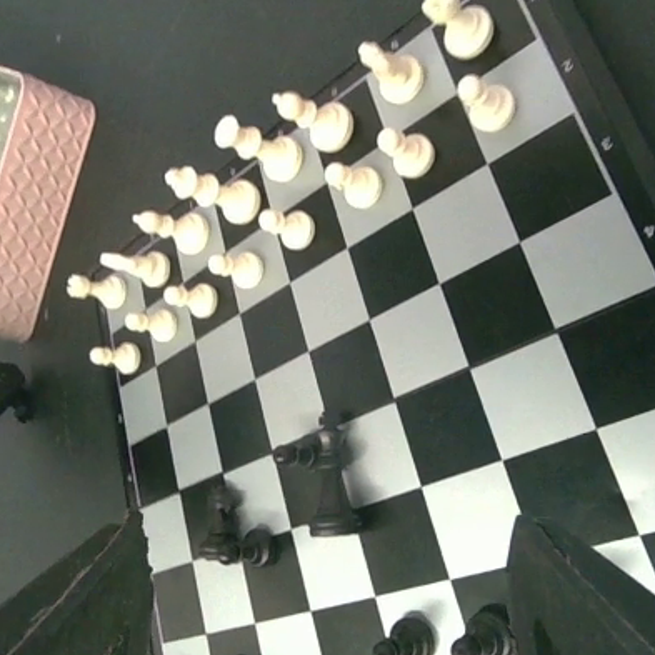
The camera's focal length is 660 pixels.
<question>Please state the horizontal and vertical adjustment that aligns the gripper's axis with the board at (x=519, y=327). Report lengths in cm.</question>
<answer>right: 6.3 cm; down: 2.1 cm</answer>
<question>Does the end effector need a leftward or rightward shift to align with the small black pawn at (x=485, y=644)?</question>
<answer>right</answer>
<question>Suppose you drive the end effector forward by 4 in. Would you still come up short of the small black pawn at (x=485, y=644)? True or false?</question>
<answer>false</answer>
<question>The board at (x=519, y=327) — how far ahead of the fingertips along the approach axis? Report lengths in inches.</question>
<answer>4.8 in</answer>
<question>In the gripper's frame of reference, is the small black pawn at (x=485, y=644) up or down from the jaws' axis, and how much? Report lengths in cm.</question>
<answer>down: 10.3 cm</answer>
